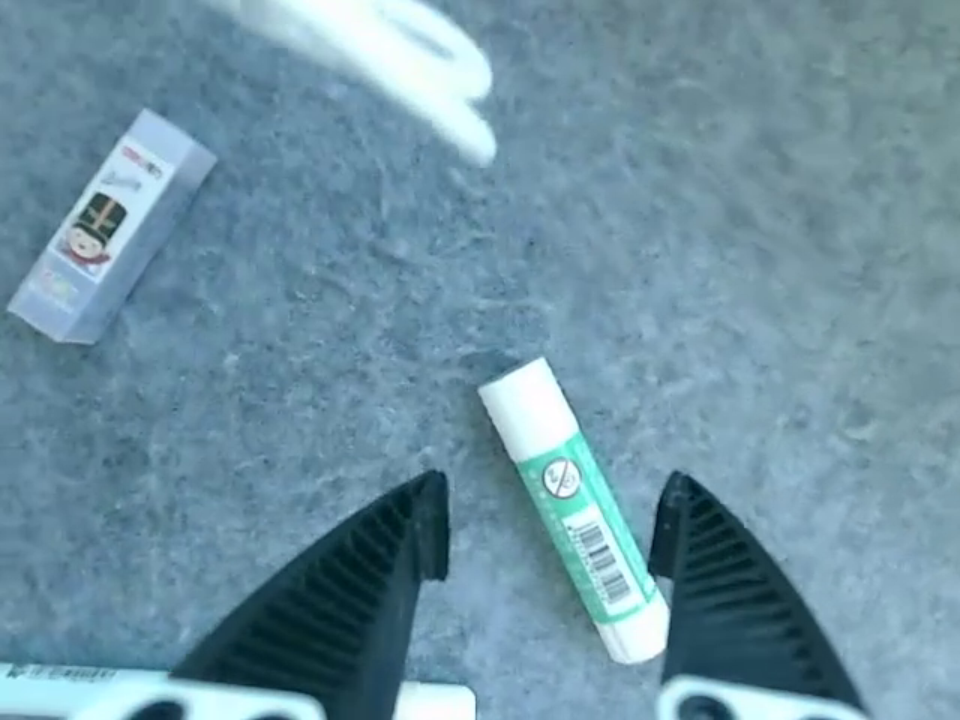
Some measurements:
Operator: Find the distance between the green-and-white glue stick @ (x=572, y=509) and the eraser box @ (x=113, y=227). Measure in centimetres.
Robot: 13.4 centimetres
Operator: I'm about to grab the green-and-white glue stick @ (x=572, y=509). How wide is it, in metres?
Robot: 0.019 metres
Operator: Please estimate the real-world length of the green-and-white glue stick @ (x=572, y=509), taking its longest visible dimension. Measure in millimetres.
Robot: 82 millimetres
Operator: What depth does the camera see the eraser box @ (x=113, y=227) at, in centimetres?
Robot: 16.8 centimetres
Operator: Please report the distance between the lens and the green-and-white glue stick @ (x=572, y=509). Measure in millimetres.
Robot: 172 millimetres
